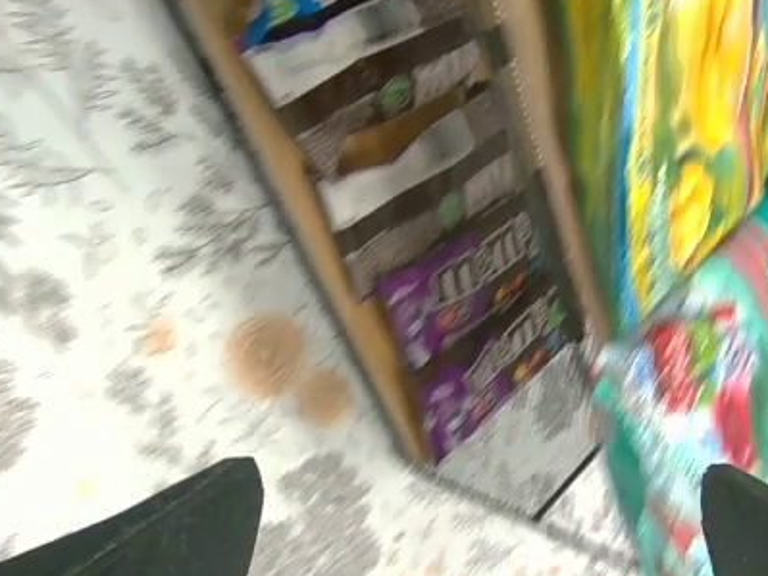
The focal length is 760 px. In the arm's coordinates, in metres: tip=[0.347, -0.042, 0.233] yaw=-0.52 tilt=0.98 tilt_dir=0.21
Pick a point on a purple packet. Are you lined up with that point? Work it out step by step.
Purple packet: pixel (468, 280)
Where the gripper would land, going straight down: (67, 325)
Error right in the picture ≈ 0.178 m
Error up in the picture ≈ 0.003 m
Picture right, in the arm's axes = (cos(yaw), sin(yaw)) = (cos(-0.52), sin(-0.52)) = (0.868, -0.497)
Picture up, in the arm's axes = (-sin(yaw), cos(yaw)) = (0.497, 0.868)
Move = error right × picture right + error up × picture up = 0.178 × (0.868, -0.497) + 0.003 × (0.497, 0.868) = (0.156, -0.086) m
Goal = tip + move = (0.347, -0.042) + (0.156, -0.086) = (0.503, -0.128) m
Length of the move = √(0.156² + (-0.086)²) = 0.178 m
Lined up (within 0.02 m)? 0.178 ≥ 0.02, so no
